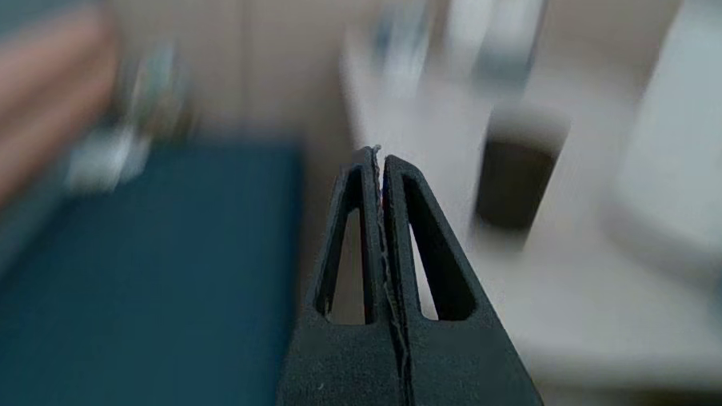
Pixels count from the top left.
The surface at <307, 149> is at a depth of one hundred sixty-three centimetres.
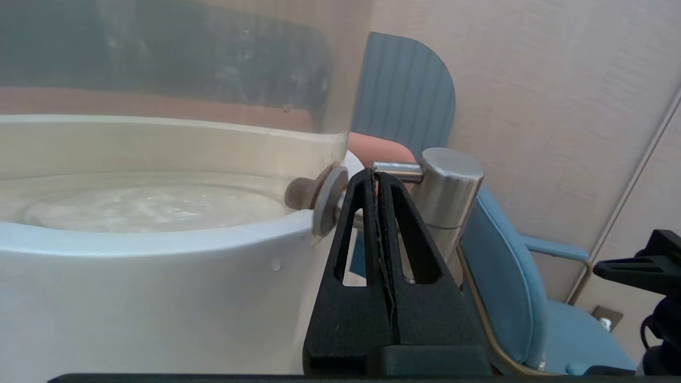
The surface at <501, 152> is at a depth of one hundred one centimetres.
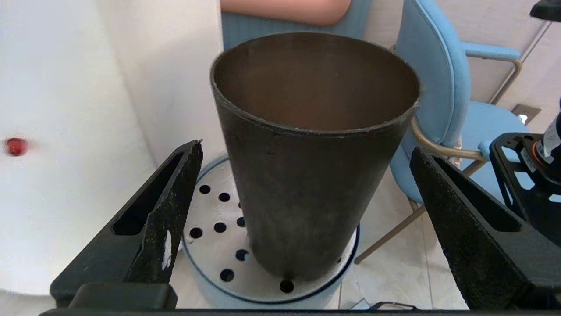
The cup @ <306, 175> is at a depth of eleven centimetres.
